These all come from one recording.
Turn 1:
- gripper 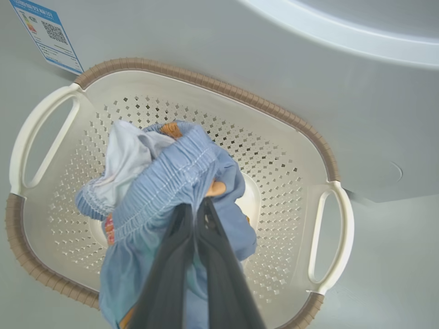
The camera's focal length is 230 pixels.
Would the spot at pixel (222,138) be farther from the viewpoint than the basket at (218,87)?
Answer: yes
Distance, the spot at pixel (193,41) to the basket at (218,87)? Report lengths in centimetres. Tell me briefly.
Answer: It comes to 5.4 centimeters.
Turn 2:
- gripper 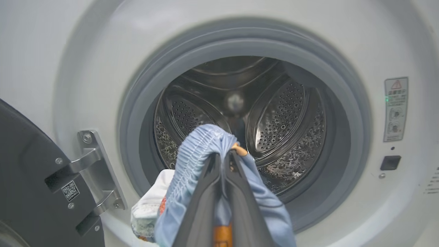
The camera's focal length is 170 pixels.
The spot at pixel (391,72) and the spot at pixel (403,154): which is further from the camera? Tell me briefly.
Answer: Probably the spot at pixel (403,154).
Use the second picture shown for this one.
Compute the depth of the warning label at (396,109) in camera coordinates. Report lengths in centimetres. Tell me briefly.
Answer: It's about 18.4 centimeters away.
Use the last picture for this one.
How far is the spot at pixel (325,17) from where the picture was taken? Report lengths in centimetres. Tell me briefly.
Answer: That's 15.1 centimeters.
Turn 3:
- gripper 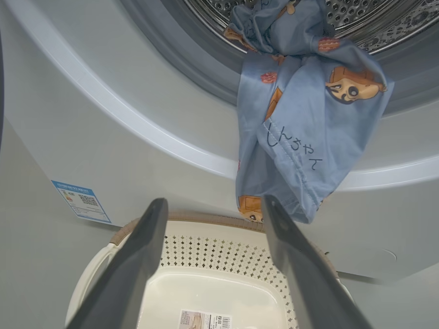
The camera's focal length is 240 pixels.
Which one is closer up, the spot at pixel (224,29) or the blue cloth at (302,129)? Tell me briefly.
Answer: The closer one is the blue cloth at (302,129).
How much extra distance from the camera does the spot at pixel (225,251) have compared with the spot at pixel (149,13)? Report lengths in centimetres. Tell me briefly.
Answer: About 20.0 centimeters.
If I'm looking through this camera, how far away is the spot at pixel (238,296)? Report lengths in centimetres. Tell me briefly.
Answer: Roughly 39.5 centimeters.
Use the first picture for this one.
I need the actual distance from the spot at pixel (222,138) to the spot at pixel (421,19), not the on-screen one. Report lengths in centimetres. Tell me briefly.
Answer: About 20.9 centimeters.
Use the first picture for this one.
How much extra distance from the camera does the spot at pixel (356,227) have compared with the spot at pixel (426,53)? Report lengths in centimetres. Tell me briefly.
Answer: 27.7 centimeters.
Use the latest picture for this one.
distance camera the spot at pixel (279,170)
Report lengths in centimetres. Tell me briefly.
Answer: Around 21.7 centimeters.
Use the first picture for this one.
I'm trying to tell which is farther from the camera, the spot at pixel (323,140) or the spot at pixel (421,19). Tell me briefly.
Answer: The spot at pixel (323,140) is deeper.
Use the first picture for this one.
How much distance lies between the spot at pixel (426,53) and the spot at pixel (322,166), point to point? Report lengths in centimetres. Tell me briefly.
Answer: It's about 12.5 centimeters.
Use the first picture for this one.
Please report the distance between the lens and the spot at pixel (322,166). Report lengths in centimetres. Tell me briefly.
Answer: Approximately 25.3 centimeters.
